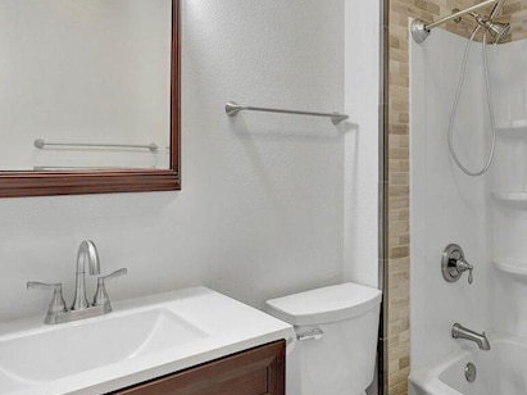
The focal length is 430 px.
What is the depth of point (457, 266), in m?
1.95
